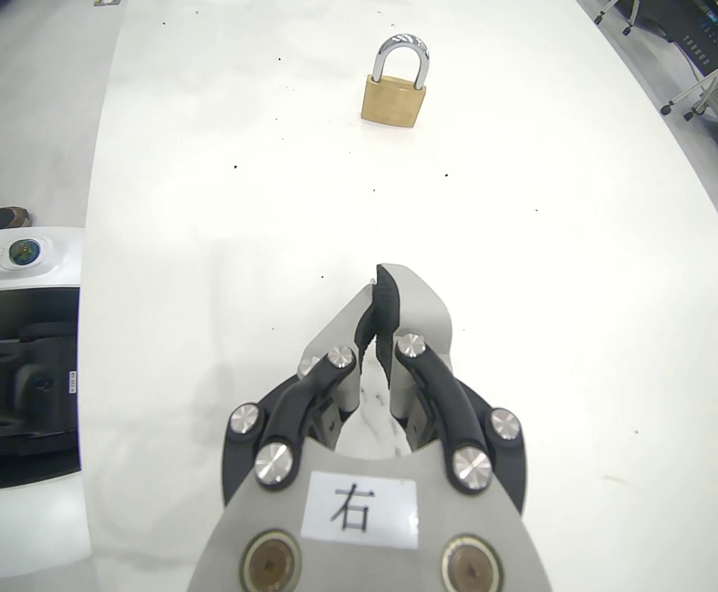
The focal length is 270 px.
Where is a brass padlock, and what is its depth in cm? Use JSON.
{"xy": [392, 101], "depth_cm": 20.5}
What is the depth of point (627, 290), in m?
0.203
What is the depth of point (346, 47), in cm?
24.8
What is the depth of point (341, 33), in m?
0.253
